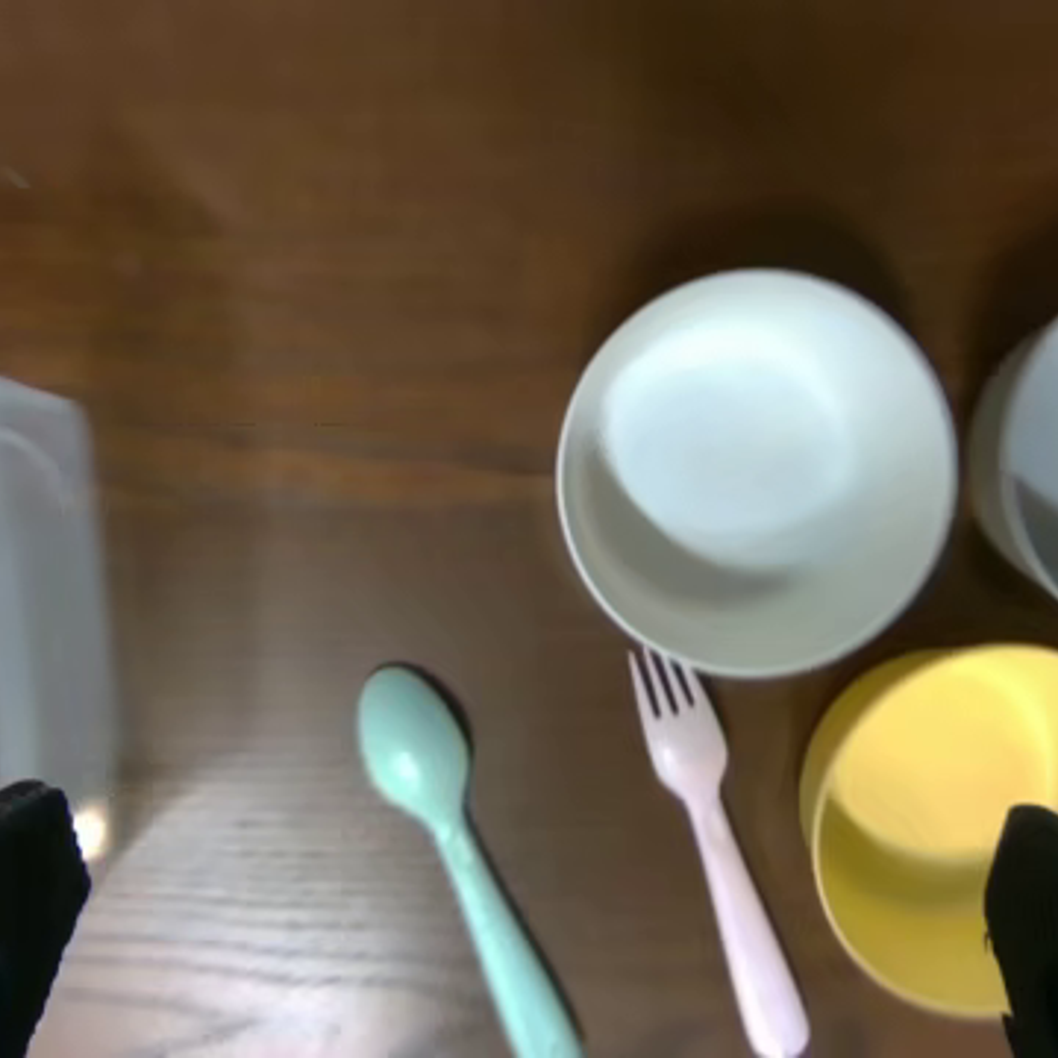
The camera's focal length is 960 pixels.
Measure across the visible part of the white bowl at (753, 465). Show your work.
True size: about 12.1 cm
Edges: (755, 271), (755, 674)
Size in the image = 674 - 271 = 403 px
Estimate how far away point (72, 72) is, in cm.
30.4
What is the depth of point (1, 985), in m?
0.09
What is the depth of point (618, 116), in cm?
31.6
